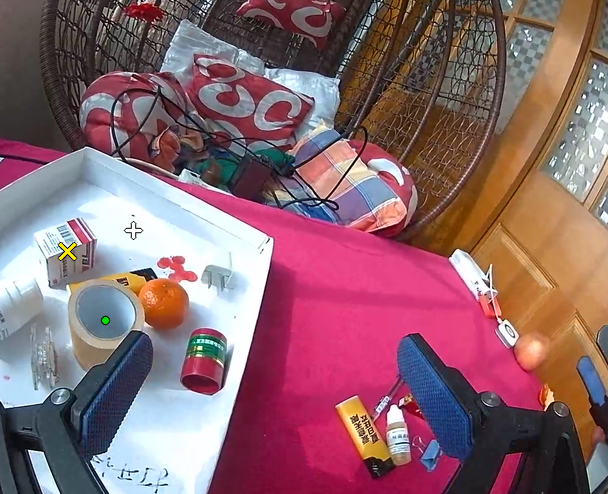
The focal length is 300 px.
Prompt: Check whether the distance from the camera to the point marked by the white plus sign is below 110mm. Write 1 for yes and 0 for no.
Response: 0

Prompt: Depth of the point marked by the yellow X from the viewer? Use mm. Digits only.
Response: 166

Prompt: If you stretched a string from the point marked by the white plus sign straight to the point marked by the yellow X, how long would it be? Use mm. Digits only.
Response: 99

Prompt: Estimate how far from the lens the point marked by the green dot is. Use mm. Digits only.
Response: 144

